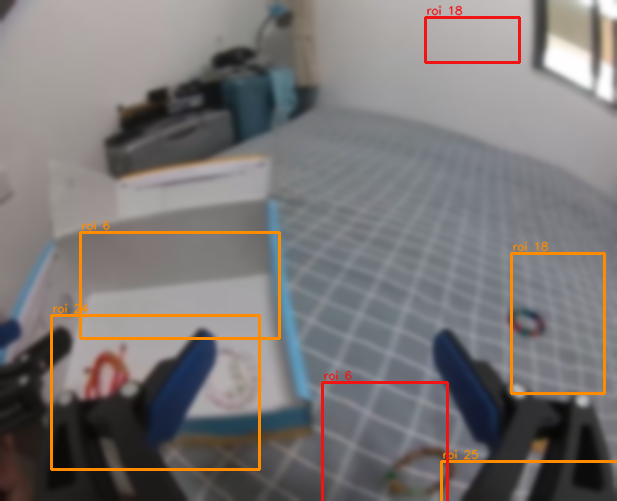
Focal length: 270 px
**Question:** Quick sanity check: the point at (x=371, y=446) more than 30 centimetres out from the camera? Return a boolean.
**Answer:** False

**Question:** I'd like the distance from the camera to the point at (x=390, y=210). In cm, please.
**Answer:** Roughly 53.3 centimetres.

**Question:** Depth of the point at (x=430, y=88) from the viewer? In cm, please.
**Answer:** I'd estimate 88.9 centimetres.

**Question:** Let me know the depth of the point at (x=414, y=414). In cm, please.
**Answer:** 21.2 centimetres, roughly.

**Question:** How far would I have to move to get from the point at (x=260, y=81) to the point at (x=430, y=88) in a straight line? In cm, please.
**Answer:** I'd say 69.3 centimetres.

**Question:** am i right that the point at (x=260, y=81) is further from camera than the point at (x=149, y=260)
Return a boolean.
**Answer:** True

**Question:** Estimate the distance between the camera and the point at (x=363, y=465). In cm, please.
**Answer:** 17.9 centimetres from the camera.

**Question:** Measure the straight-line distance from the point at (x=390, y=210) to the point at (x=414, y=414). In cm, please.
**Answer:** Estimated: 40.8 centimetres.

